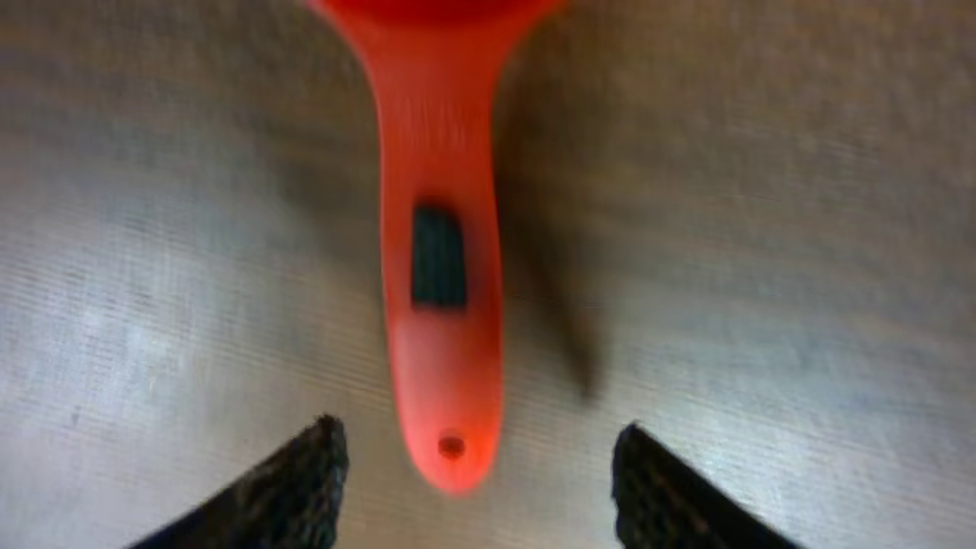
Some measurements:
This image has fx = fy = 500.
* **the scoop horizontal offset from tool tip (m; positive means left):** +0.006
